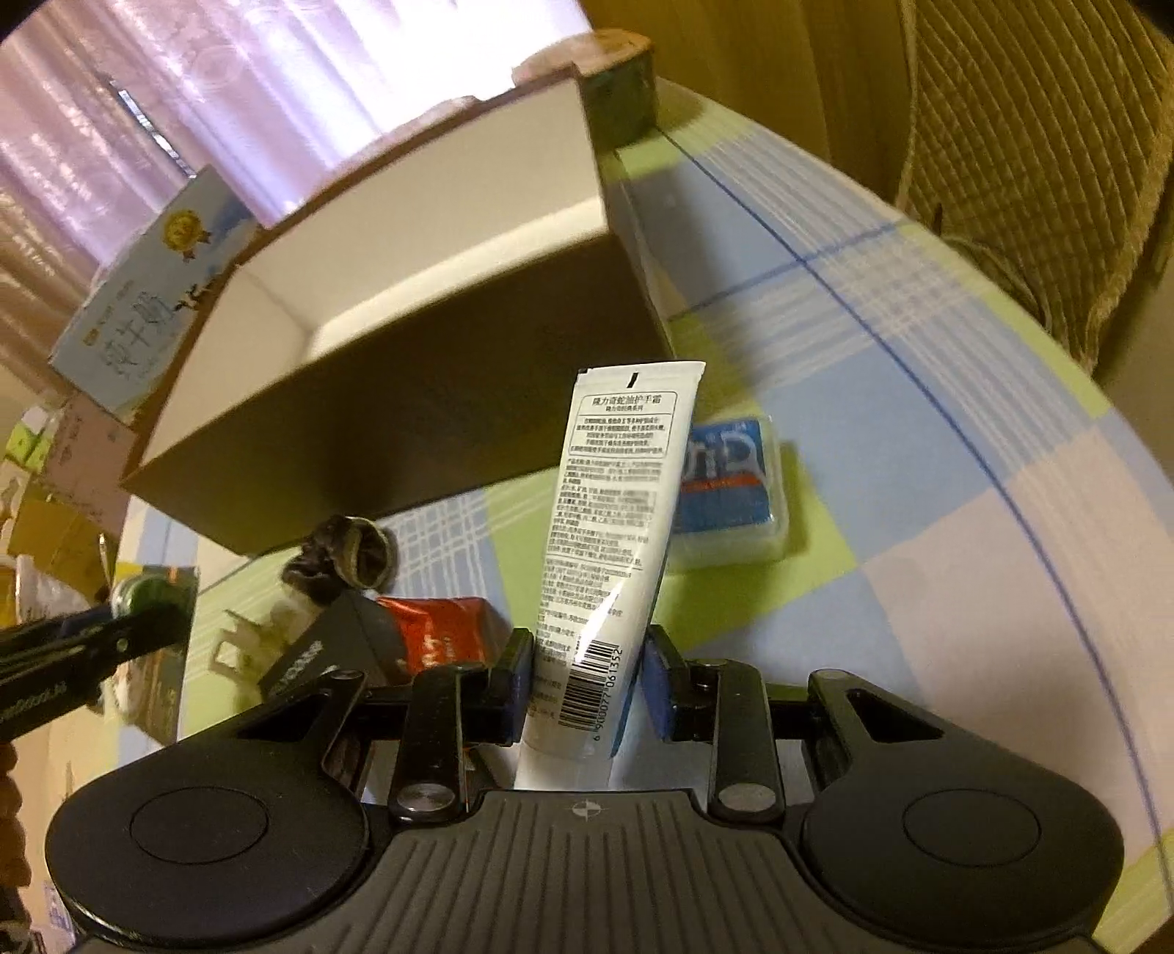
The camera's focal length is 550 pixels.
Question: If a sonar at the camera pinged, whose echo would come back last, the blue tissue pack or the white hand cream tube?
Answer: the blue tissue pack

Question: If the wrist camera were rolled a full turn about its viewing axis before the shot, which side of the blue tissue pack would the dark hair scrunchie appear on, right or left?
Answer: left

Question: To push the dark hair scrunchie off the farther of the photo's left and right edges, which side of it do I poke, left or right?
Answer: left

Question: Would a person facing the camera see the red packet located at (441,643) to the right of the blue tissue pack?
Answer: yes

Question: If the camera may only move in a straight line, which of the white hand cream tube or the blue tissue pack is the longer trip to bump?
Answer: the blue tissue pack

